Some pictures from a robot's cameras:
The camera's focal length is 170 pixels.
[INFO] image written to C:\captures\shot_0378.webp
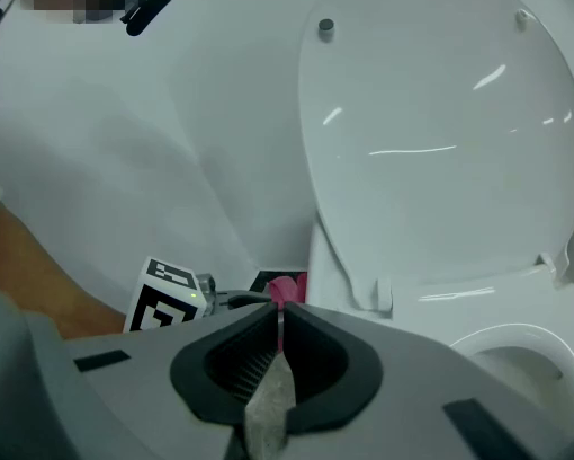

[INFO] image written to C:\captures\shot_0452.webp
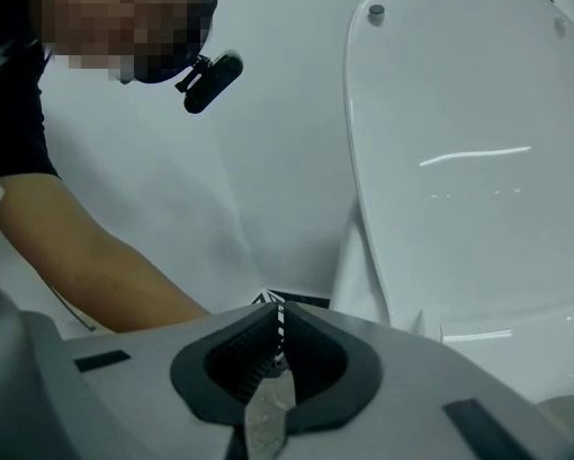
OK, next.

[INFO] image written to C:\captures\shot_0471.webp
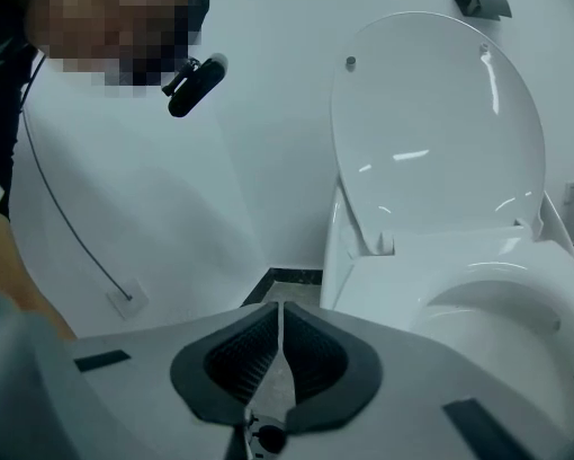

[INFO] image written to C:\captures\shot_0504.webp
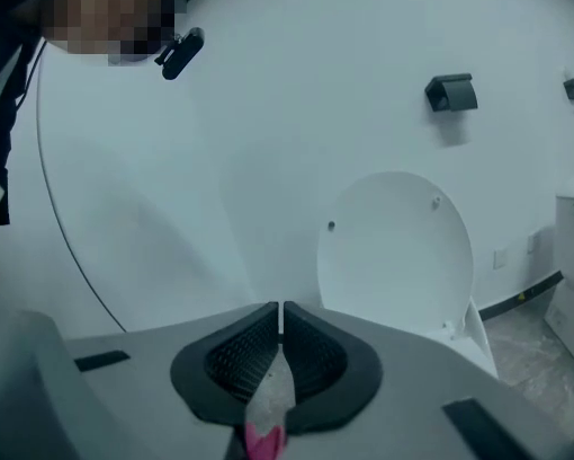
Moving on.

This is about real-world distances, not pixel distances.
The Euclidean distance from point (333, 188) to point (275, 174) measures 0.259 m.
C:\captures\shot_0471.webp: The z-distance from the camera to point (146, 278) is 0.435 m.
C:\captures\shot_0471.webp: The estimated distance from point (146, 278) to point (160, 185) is 0.298 m.
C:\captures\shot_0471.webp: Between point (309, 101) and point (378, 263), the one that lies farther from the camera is point (309, 101).
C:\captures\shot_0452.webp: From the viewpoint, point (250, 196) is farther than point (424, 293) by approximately 0.486 m.
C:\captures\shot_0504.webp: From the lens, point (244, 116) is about 0.686 m away.
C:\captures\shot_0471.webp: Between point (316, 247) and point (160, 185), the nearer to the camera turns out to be point (160, 185).
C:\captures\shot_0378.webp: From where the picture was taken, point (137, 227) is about 0.416 m away.
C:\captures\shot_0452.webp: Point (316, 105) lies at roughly 0.386 m from the camera.
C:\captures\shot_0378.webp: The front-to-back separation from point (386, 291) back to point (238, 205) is 0.491 m.
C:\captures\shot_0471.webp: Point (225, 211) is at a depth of 0.695 m.
